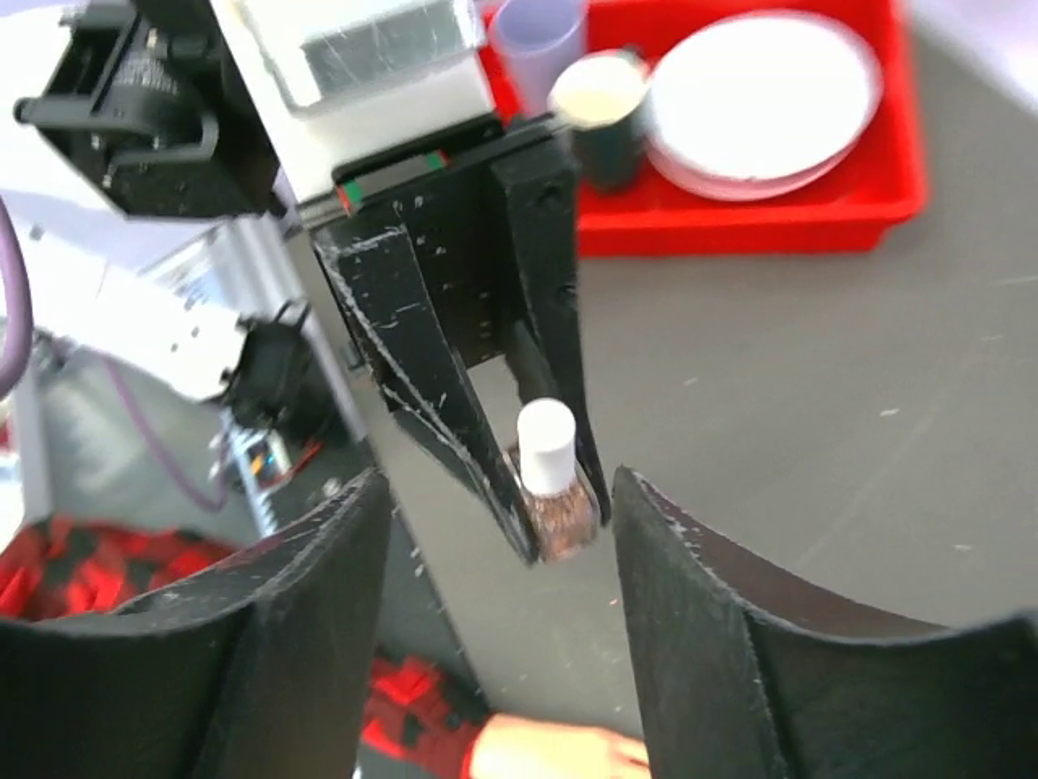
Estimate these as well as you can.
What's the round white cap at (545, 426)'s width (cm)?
1.5
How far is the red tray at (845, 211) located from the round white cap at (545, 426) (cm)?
45.0
